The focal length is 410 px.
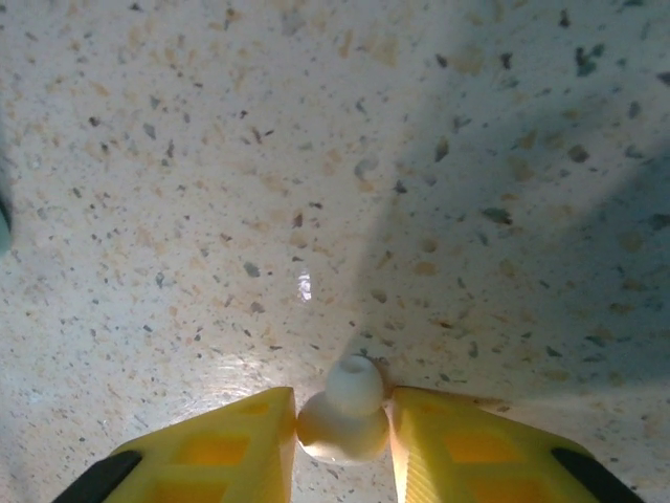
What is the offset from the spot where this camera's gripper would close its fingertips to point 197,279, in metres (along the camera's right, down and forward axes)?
(-0.033, -0.029, 0.001)

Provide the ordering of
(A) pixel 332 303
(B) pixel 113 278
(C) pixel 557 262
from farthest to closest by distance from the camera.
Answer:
(B) pixel 113 278 > (A) pixel 332 303 > (C) pixel 557 262

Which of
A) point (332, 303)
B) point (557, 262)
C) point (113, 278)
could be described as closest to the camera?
point (557, 262)

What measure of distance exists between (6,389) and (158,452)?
16.6 cm

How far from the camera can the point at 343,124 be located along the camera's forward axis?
6.4cm

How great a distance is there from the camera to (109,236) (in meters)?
0.099

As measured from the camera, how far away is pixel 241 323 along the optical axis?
0.097 meters

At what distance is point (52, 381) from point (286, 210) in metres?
0.140

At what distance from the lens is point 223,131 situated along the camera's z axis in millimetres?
72

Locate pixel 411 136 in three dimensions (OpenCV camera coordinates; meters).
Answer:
(0.011, -0.018, 0.061)

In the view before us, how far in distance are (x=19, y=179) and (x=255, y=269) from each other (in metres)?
0.067

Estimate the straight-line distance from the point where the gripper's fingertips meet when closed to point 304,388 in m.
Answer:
0.012

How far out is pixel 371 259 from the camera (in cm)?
7.4

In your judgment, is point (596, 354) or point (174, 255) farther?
point (174, 255)

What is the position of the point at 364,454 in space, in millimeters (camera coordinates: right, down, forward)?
(6, 42, 87)

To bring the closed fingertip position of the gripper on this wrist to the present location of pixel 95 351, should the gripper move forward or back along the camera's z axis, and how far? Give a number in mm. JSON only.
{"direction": "forward", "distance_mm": 37}

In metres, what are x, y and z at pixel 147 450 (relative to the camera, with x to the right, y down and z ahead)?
(-0.030, 0.031, 0.064)

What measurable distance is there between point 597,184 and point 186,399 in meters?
0.119

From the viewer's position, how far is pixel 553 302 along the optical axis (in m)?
0.066

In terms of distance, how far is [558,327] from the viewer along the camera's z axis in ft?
0.222

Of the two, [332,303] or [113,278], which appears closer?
[332,303]

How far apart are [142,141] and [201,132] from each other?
0.049 feet

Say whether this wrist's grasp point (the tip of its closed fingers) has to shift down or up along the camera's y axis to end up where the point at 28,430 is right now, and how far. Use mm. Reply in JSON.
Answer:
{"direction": "down", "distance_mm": 49}

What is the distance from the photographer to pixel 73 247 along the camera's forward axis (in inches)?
4.20

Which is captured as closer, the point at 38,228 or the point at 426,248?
the point at 426,248

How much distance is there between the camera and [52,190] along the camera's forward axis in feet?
0.322

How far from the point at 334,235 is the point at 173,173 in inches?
1.39
